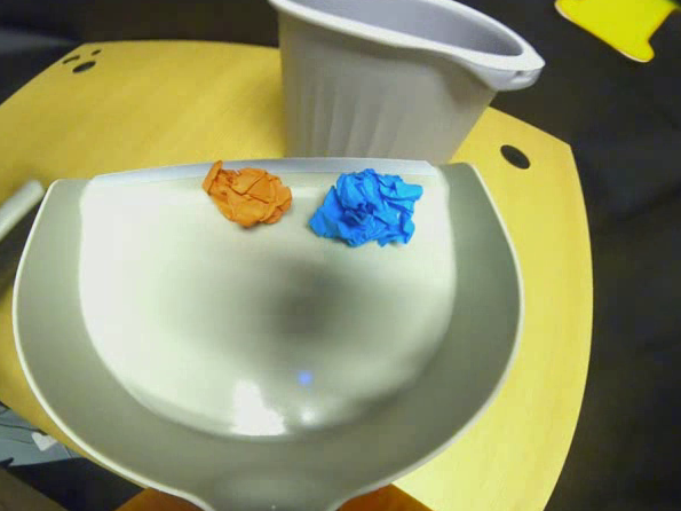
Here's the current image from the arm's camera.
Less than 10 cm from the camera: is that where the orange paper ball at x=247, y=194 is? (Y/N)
N
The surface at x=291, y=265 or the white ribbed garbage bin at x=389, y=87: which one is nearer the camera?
surface at x=291, y=265
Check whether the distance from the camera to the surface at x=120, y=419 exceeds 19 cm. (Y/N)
N
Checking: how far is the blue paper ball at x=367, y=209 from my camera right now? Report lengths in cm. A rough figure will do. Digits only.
18
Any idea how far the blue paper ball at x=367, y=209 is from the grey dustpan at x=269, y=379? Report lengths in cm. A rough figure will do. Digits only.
10
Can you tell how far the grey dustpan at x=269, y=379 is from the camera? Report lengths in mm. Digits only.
152
